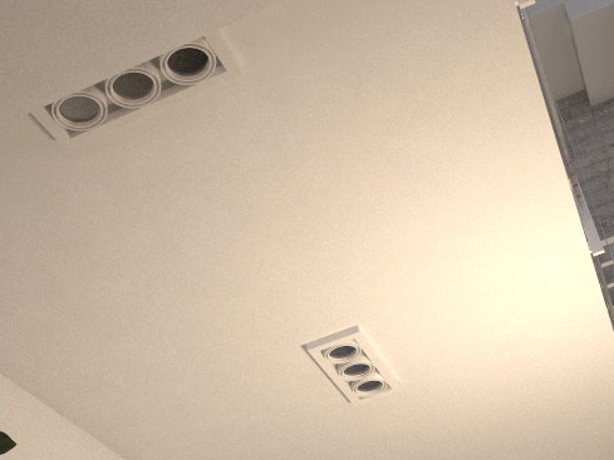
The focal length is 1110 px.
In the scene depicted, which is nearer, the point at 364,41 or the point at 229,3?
the point at 229,3

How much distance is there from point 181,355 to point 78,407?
1.98 ft

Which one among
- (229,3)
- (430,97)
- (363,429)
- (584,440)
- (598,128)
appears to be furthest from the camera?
(598,128)

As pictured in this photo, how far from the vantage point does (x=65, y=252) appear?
420 cm

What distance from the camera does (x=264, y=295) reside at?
4.63m

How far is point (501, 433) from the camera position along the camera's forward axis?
20.0 ft

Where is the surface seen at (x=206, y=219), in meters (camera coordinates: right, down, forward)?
(-0.37, -0.03, 4.19)

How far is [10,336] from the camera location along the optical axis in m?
4.56

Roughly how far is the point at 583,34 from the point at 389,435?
10.9 ft

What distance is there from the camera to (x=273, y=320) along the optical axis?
4794 millimetres

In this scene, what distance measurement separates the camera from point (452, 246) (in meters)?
4.59

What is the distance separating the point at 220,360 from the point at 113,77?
1799 millimetres

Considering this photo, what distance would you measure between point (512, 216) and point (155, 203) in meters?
1.44

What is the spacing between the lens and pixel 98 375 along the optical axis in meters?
4.90

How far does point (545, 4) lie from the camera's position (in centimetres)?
770

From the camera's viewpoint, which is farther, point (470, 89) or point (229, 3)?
point (470, 89)

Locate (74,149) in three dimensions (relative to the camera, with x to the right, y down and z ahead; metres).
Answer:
(-0.77, -0.26, 3.78)

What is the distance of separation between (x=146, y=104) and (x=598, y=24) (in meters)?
4.79

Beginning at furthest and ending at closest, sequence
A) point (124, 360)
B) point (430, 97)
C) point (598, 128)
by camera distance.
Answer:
point (598, 128), point (124, 360), point (430, 97)

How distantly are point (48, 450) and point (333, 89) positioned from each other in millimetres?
2192

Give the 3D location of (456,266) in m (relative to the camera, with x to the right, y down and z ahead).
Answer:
(0.63, 0.15, 4.71)

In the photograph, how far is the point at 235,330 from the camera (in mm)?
4807

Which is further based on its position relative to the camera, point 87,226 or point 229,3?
point 87,226
